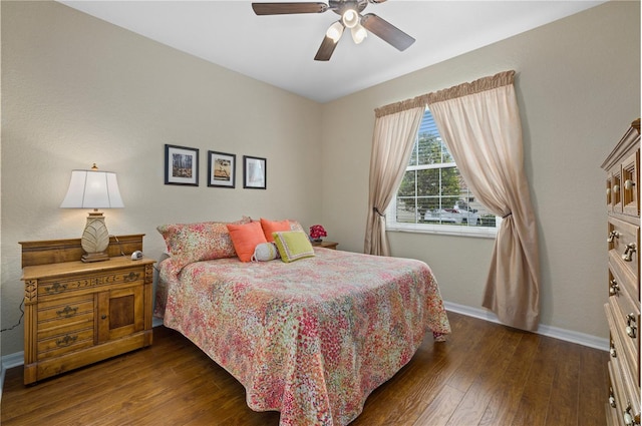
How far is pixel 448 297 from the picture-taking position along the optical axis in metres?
3.21

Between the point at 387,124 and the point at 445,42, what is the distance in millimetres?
1066

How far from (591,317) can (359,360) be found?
223 centimetres

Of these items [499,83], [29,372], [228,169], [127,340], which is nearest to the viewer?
[29,372]

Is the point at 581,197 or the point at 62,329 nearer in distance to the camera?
the point at 62,329

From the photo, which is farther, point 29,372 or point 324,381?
point 29,372

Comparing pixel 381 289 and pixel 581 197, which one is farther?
pixel 581 197

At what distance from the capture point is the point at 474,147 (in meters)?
2.90

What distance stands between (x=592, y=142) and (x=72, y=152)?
4360mm

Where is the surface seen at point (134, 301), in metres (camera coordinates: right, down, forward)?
(-1.51, 0.72, 2.27)

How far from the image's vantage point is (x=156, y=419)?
156 cm

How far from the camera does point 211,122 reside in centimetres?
322

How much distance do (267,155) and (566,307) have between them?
11.7 feet

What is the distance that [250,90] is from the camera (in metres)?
3.59

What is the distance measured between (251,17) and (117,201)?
6.41 ft

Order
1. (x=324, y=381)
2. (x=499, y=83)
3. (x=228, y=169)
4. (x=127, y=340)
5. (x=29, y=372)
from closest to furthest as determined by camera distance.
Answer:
(x=324, y=381)
(x=29, y=372)
(x=127, y=340)
(x=499, y=83)
(x=228, y=169)

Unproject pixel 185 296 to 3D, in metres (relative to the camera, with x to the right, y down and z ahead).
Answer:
(-1.10, 0.68, 2.27)

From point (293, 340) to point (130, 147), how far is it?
247 cm

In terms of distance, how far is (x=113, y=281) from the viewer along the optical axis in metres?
2.15

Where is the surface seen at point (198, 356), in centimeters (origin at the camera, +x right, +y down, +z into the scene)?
(-98, 115, 223)

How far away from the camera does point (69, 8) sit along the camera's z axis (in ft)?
7.63

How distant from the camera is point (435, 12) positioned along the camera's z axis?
2.39 m

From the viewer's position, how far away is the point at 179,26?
2.59m
